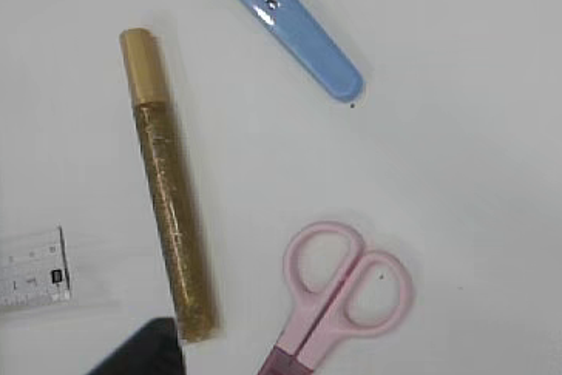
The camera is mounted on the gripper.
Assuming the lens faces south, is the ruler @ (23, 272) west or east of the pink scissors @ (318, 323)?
east

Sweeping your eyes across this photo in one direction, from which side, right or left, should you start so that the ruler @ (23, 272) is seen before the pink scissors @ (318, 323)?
left

